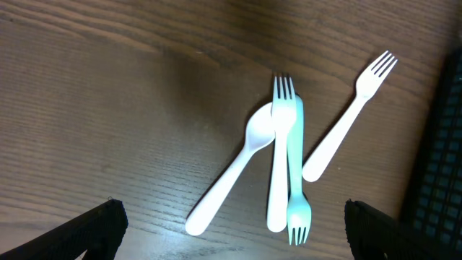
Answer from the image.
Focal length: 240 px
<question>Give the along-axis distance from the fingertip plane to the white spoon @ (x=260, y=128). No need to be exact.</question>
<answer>The forward offset of the white spoon @ (x=260, y=128) from the gripper's fingertips along the approach axis is 0.14 metres.</answer>
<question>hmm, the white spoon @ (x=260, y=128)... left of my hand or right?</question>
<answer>The lateral correction needed for the white spoon @ (x=260, y=128) is to the right.</answer>
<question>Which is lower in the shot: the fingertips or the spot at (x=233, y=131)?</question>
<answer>In the shot, the fingertips appear lower than the spot at (x=233, y=131).</answer>
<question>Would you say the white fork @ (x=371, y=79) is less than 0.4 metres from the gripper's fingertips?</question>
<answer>Yes.</answer>
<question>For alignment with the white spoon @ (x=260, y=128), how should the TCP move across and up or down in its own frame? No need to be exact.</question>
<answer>To line the gripper up with the white spoon @ (x=260, y=128) in its own frame, it should move 0.03 metres right and 0.03 metres down.</answer>
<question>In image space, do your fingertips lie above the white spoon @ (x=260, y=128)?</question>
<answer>No.</answer>
